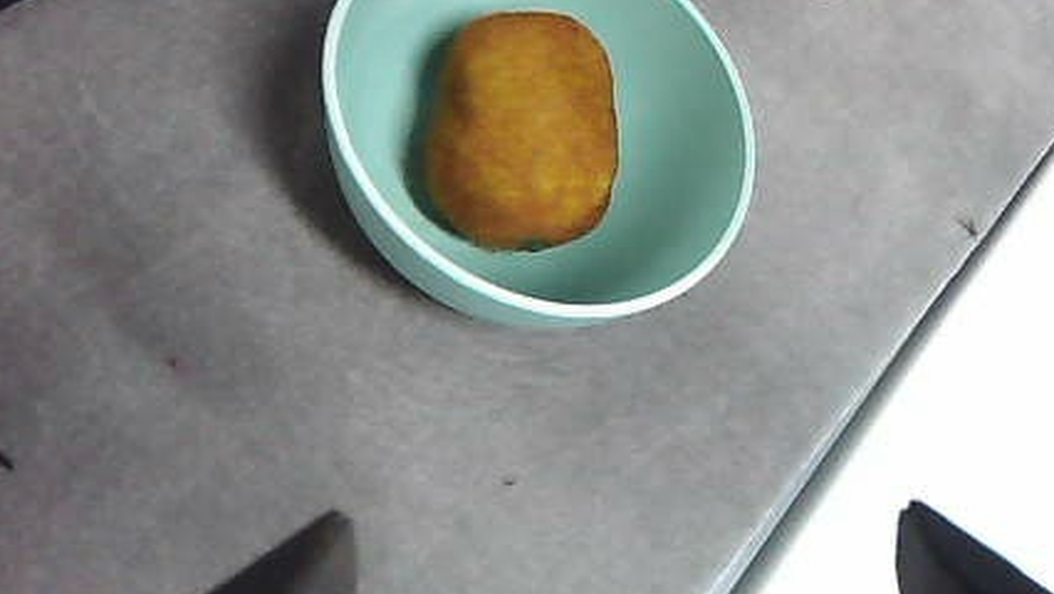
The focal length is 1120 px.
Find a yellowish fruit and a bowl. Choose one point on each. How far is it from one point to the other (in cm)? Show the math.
Yellowish fruit: at (525, 129), depth ~ 30.5 cm
Bowl: at (369, 43), depth ~ 30.6 cm
Offset in the image plane ~ 4.9 cm
Depth offset = 30.6 - 30.5 = 0.1 cm
Straight-line distance = sqrt(offset in the image plane**2 + depth offset**2) = sqrt(4.9**2 + 0.1**2) = 4.9 cm
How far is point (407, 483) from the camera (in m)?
0.299
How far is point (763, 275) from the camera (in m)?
0.374
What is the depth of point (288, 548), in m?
0.111
